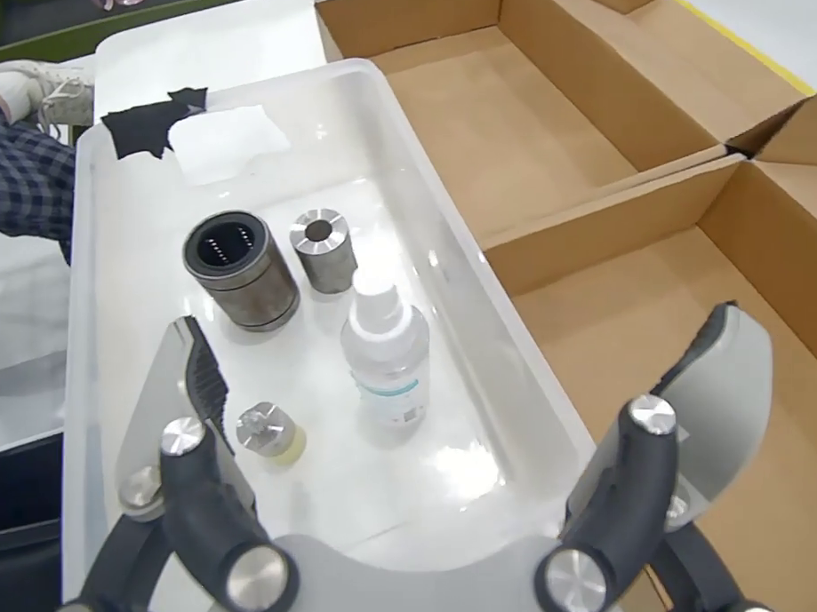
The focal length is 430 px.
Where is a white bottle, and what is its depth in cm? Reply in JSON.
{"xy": [384, 354], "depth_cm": 17.3}
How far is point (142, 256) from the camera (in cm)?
32.8
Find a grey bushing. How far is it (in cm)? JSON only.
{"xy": [324, 250], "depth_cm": 27.1}
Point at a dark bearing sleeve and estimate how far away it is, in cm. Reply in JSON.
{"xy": [239, 273], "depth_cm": 24.1}
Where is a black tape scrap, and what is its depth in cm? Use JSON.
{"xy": [140, 127], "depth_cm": 27.1}
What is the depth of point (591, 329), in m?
0.294
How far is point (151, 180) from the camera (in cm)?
30.1
